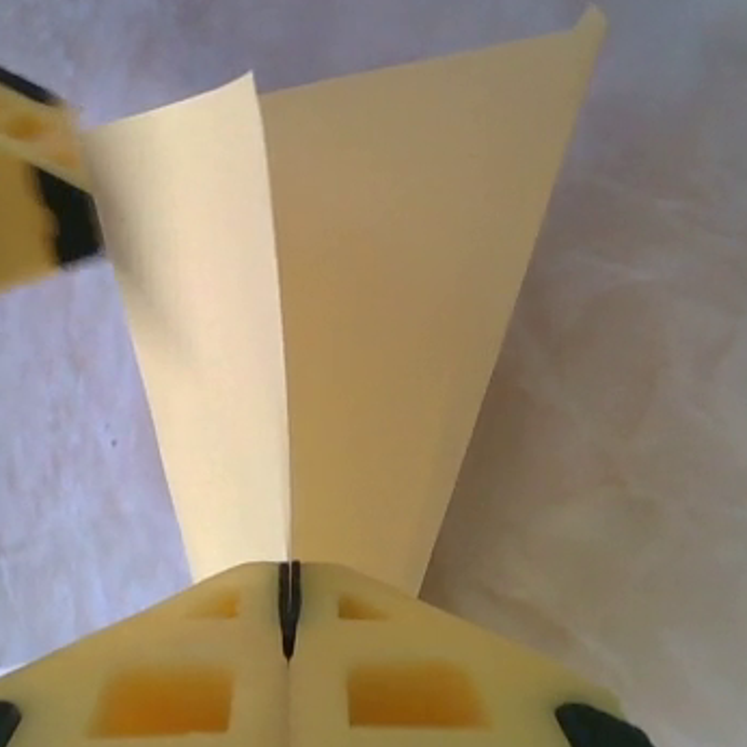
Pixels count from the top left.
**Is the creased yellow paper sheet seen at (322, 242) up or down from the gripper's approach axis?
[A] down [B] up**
B

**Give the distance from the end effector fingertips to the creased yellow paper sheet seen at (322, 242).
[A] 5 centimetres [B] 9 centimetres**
A

